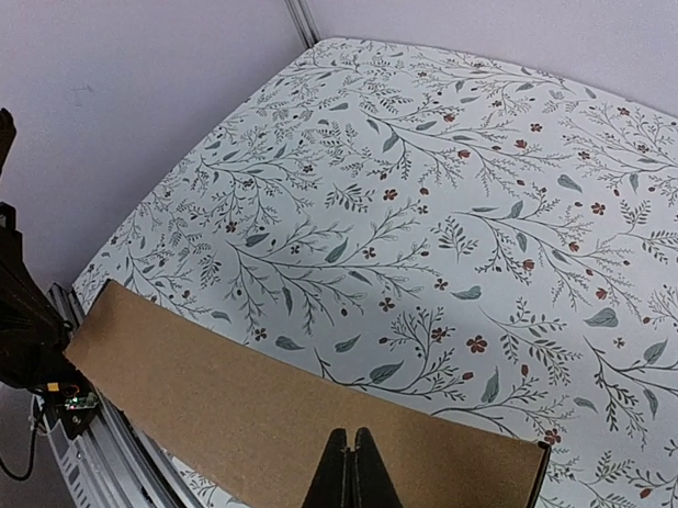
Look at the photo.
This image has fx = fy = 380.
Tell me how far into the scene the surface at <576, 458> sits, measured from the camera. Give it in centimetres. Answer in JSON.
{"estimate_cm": 22.3}
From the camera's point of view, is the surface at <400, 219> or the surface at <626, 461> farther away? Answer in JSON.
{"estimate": "surface at <400, 219>"}
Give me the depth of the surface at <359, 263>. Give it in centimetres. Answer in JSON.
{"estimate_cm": 38.5}
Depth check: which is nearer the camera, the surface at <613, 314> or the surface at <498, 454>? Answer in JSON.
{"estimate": "surface at <498, 454>"}
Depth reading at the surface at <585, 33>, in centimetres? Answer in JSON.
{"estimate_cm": 37.2}
